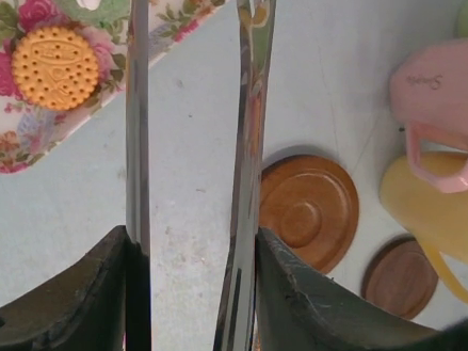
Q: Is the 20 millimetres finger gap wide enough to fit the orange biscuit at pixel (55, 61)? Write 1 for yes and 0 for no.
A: 0
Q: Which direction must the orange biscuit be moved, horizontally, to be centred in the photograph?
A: right
